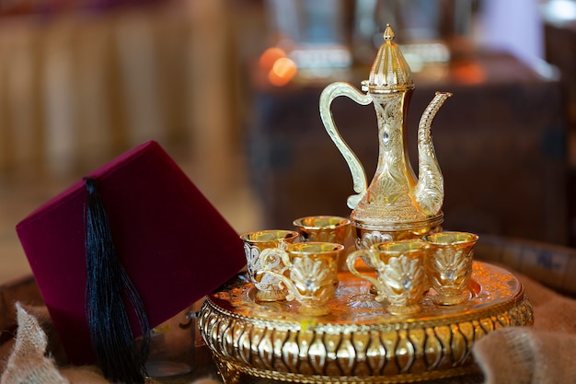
Q: What's the z-distance of the embossed gold cup at (305, 273) from the camera?
A: 1.1 meters
Q: What's the z-distance of the golden cup at (395, 273) from the camera?
A: 1.1 meters
Q: What's the z-distance of the point at (408, 196) from the camera?
A: 1.2 meters
Q: What's the z-distance of the maroon velvet hat at (140, 238) from the camera?
A: 1.2 meters
Q: What's the z-distance of the pitcher curved handle at (339, 138) from the camera?
A: 1.3 meters
Q: What's the z-distance of the point at (212, 236) from the camera?
A: 1.2 meters
Q: Say how far the pitcher curved handle at (339, 138) is from the maroon velvet hat at (140, 238).
A: 0.2 meters
